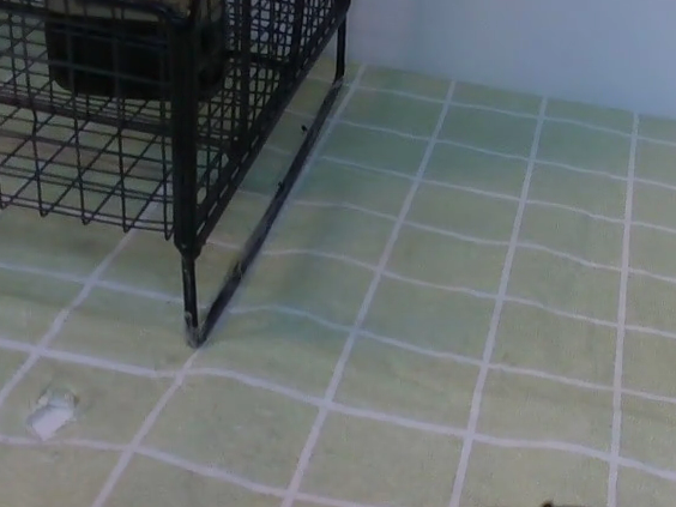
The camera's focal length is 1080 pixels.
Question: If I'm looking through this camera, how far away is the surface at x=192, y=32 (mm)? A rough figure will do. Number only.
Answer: 334

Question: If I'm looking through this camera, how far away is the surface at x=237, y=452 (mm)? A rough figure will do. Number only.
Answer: 352

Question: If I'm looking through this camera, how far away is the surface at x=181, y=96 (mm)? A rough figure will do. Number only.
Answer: 349

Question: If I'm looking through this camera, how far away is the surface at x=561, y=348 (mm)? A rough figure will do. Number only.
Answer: 407

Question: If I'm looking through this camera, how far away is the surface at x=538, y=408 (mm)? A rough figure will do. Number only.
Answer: 378

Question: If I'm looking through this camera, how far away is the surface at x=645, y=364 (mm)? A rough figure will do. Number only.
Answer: 401

